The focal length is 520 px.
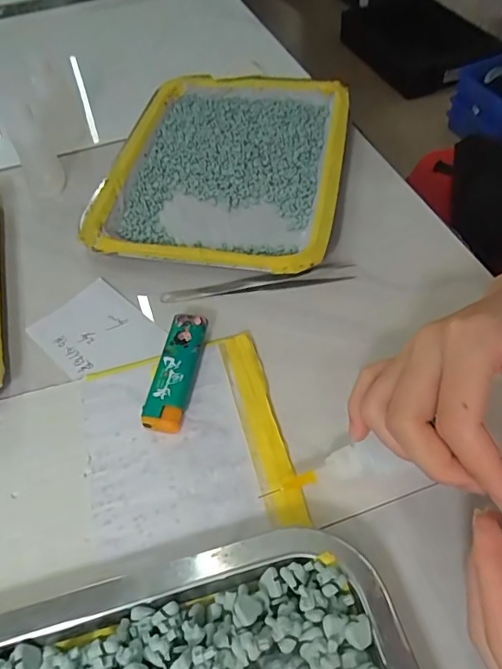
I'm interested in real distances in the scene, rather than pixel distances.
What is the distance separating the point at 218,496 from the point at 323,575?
6.9 cm

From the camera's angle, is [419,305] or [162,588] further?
[419,305]

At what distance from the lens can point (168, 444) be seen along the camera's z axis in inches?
11.70

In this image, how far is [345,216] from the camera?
408mm

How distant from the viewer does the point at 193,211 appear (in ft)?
1.421

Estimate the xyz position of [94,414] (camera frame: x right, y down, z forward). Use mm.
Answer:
(-93, 48, 313)

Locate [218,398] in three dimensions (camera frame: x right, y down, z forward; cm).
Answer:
(-2.0, 3.8, 31.5)

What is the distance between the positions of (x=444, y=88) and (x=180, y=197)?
2.221 meters

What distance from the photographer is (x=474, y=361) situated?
0.694 ft

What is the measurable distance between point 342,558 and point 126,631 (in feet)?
0.326

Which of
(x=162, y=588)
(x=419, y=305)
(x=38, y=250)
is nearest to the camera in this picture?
(x=162, y=588)

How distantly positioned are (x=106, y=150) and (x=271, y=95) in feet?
0.575

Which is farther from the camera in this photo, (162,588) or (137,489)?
(137,489)

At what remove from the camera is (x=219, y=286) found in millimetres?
375

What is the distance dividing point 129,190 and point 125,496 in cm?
25.8

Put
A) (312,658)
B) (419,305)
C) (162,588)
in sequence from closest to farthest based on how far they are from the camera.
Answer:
(312,658) < (162,588) < (419,305)

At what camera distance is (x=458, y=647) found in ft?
0.782

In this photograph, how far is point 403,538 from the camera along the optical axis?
0.262m

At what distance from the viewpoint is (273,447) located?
0.963ft

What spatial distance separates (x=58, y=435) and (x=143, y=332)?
86mm

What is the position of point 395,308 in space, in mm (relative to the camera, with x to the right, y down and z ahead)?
(98, -18, 354)

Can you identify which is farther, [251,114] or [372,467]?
[251,114]

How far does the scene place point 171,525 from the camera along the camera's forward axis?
0.886 feet
